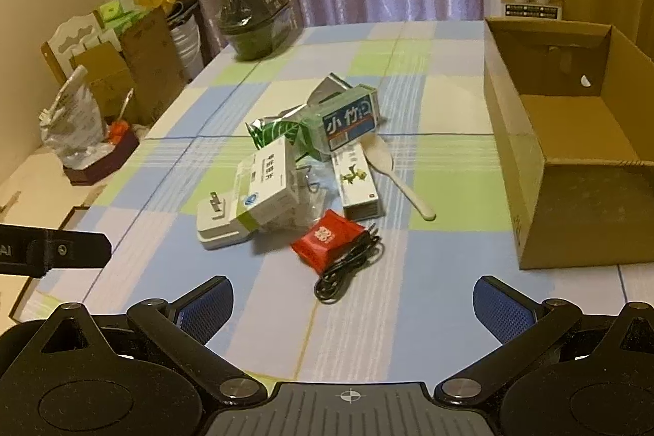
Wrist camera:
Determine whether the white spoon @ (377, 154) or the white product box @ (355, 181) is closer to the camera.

The white product box.

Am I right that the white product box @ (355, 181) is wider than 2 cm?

Yes.

